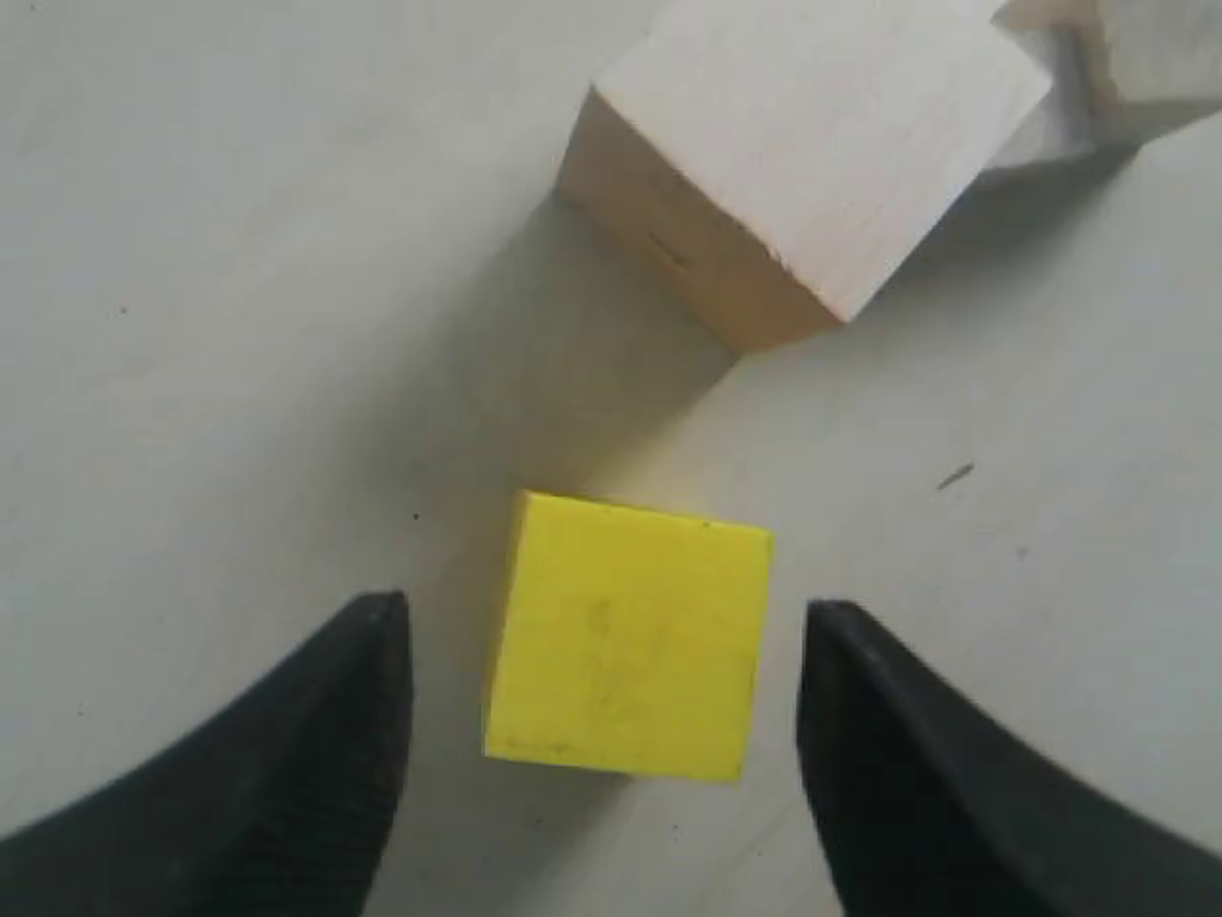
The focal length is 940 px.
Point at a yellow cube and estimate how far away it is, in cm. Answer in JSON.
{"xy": [631, 637], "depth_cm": 21.0}
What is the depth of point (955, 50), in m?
0.215
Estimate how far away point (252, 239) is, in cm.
26.6
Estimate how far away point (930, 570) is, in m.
0.292
